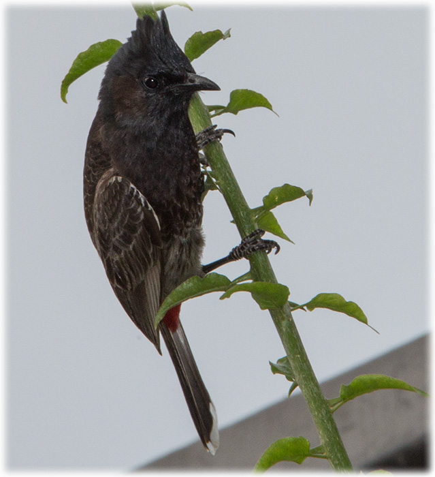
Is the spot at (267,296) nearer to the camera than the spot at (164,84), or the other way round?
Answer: The spot at (267,296)
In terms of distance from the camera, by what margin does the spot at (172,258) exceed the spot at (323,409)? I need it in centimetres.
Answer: 16.6 cm
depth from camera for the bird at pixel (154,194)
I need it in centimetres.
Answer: 46.5 cm
